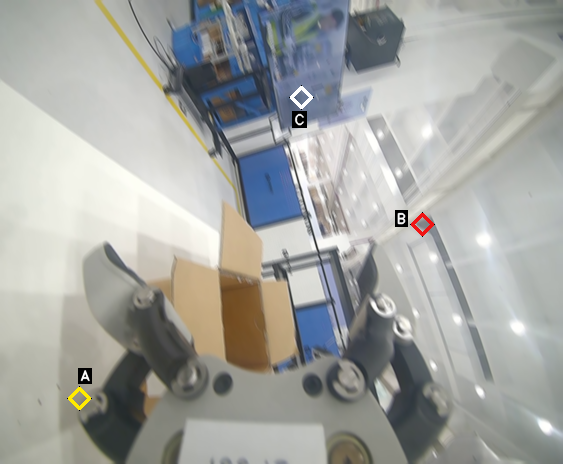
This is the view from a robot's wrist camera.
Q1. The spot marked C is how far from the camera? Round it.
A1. Looks like 251 centimeters.

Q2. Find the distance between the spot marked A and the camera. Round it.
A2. Approximately 23 centimeters.

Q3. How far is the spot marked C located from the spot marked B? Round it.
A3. roughly 443 centimeters

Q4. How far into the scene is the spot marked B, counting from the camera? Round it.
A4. 503 centimeters or so.

